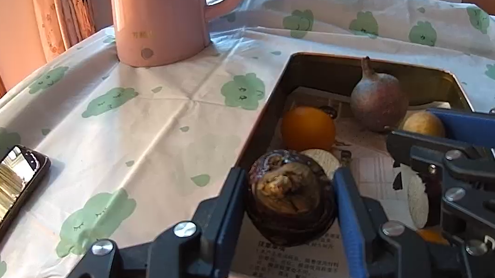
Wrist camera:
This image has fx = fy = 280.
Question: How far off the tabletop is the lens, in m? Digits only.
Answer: 0.145

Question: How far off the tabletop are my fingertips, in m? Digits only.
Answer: 0.043

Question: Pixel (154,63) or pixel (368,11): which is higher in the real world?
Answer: pixel (368,11)

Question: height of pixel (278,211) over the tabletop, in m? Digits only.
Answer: 0.057

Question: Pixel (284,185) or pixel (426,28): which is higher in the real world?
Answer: pixel (284,185)

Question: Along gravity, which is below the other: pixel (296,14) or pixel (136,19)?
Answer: pixel (296,14)

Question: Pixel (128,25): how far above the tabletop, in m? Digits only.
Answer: 0.054

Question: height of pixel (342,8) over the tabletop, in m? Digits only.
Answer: 0.036

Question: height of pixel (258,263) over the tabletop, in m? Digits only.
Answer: 0.000

